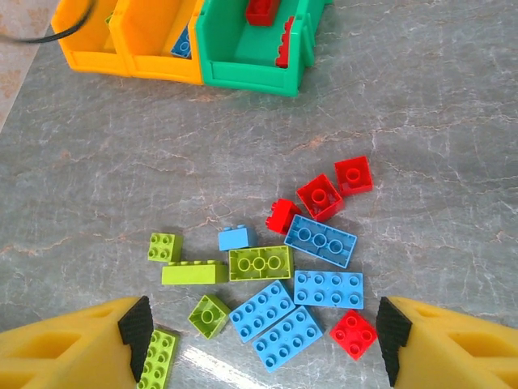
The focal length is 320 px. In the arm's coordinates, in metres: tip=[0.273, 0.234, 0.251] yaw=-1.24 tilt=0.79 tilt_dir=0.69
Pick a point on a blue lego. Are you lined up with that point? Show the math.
Blue lego: pixel (332, 245)
Going straight down, the gripper lands at: (342, 291)
Gap right in the picture: about -0.008 m
Gap up in the picture: about 0.043 m
Picture right, in the arm's axes = (cos(yaw), sin(yaw)) = (cos(-1.24), sin(-1.24)) = (0.325, -0.946)
Picture up, in the arm's axes = (-sin(yaw), cos(yaw)) = (0.946, 0.325)
Move = gap right * picture right + gap up * picture up = -0.008 * (0.325, -0.946) + 0.043 * (0.946, 0.325) = (0.038, 0.022) m
Target = tip + move = (0.273, 0.234) + (0.038, 0.022) = (0.311, 0.256) m
Distance to move = sqrt(0.038^2 + 0.022^2) = 0.044 m
Lined up (within 0.02 m)? 0.044 >= 0.02, so no
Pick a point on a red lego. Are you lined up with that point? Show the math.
Red lego: pixel (353, 332)
Going straight down, the gripper lands at: (342, 291)
Gap right in the picture: about 0.007 m
Gap up in the picture: about -0.035 m
Picture right, in the arm's axes = (cos(yaw), sin(yaw)) = (cos(-1.24), sin(-1.24)) = (0.325, -0.946)
Picture up, in the arm's axes = (-sin(yaw), cos(yaw)) = (0.946, 0.325)
Move = gap right * picture right + gap up * picture up = 0.007 * (0.325, -0.946) + (-0.035) * (0.946, 0.325) = (-0.031, -0.018) m
Target = tip + move = (0.273, 0.234) + (-0.031, -0.018) = (0.242, 0.216) m
Distance to move = sqrt((-0.031)^2 + (-0.018)^2) = 0.036 m
Lined up (within 0.02 m)? 0.036 >= 0.02, so no
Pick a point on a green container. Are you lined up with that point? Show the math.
Green container: pixel (238, 50)
Going straight down, the gripper lands at: (342, 291)
Gap right in the picture: about -0.115 m
Gap up in the picture: about 0.301 m
Picture right, in the arm's axes = (cos(yaw), sin(yaw)) = (cos(-1.24), sin(-1.24)) = (0.325, -0.946)
Picture up, in the arm's axes = (-sin(yaw), cos(yaw)) = (0.946, 0.325)
Move = gap right * picture right + gap up * picture up = -0.115 * (0.325, -0.946) + 0.301 * (0.946, 0.325) = (0.247, 0.207) m
Target = tip + move = (0.273, 0.234) + (0.247, 0.207) = (0.520, 0.441) m
Distance to move = sqrt(0.247^2 + 0.207^2) = 0.322 m
Lined up (within 0.02 m)? 0.322 >= 0.02, so no
